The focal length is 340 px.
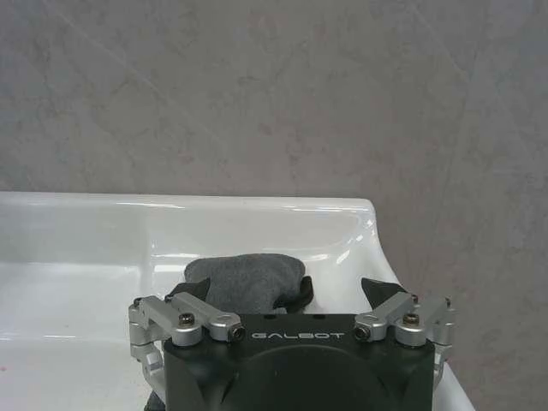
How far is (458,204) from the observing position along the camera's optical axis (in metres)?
0.347

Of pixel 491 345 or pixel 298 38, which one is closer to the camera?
pixel 298 38

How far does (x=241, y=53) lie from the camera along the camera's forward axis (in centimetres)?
28.8

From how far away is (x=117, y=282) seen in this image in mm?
315

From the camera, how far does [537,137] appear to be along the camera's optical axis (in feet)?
1.048

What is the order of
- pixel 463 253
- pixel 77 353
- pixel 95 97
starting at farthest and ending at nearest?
pixel 463 253, pixel 95 97, pixel 77 353

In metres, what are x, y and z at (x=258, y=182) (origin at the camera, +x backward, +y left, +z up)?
(-0.335, 0.012, 0.025)

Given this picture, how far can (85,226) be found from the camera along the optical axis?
0.321m

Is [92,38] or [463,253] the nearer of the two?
[92,38]

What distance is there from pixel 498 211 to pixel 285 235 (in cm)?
23.1

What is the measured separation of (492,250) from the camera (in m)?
0.370

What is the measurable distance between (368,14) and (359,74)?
47 millimetres

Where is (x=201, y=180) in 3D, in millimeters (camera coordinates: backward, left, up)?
(-333, 68, 27)

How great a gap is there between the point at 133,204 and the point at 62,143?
8.9 cm

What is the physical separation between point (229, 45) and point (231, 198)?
0.451ft

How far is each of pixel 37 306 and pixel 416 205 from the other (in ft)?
1.209

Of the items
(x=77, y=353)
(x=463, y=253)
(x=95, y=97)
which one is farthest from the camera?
(x=463, y=253)

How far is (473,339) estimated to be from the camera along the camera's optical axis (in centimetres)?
42.1

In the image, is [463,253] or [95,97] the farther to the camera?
[463,253]

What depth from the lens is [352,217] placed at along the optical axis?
0.319 metres

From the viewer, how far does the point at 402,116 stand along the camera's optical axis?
31.1 cm

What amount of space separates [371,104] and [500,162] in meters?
0.147

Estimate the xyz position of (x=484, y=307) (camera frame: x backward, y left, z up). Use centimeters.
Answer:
(-40.2, -25.9, -12.1)
